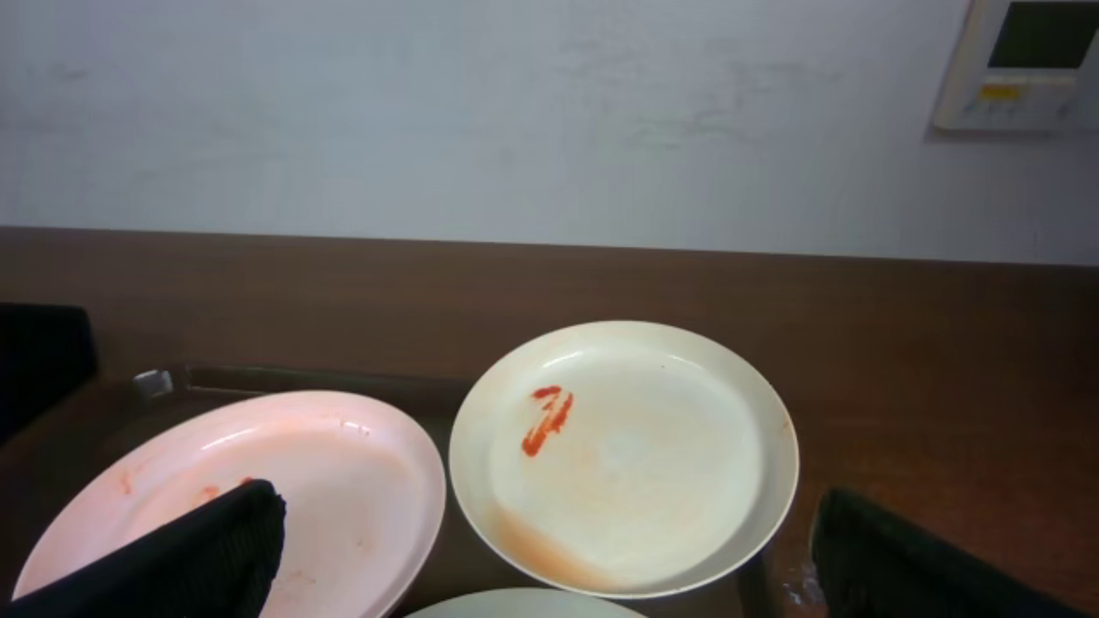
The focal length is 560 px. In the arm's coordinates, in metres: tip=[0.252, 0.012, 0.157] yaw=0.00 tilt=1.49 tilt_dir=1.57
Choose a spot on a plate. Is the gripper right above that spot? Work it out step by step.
Plate: pixel (624, 443)
Going straight down, the gripper lands: below the image
Gap right in the image ≈ 0.049 m
Gap up in the image ≈ 0.195 m
Image right, in the arm's axes = (cos(yaw), sin(yaw)) = (cos(0.00), sin(0.00)) = (1.000, 0.000)
Image up, in the arm's axes = (-sin(yaw), cos(yaw)) = (0.000, 1.000)
Move = gap right × image right + gap up × image up = 0.049 × (1.000, 0.000) + 0.195 × (0.000, 1.000) = (0.049, 0.195) m
New position = tip + move = (0.252, 0.012) + (0.049, 0.195) = (0.301, 0.207) m
Length of the move = √(0.049² + 0.195²) = 0.201 m
Lined up (within 0.02 m)? 0.201 ≥ 0.02, so no
